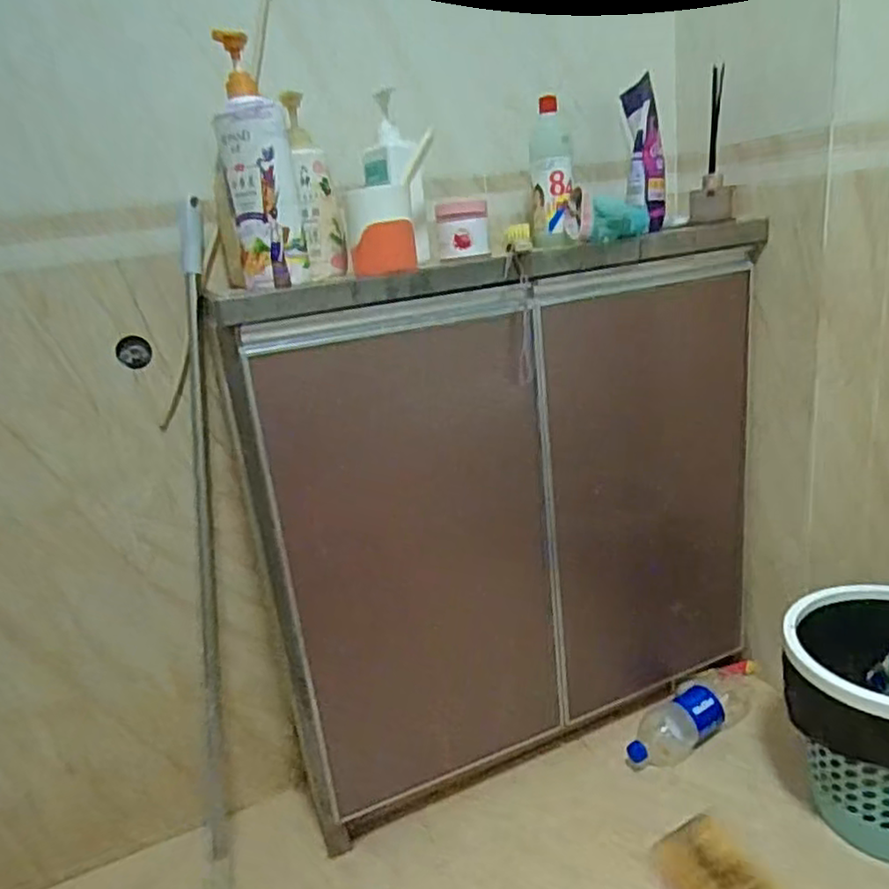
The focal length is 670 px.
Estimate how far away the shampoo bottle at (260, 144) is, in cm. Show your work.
Endpoints: (232, 29), (268, 289)
True span: about 30.0 cm
Span in the image = sqrt((268 - 232)^2 + (289 - 29)^2) = 262 px
Depth = focal length * true span / span in the image = 670 * 30.0 / 262 = 76.7 cm
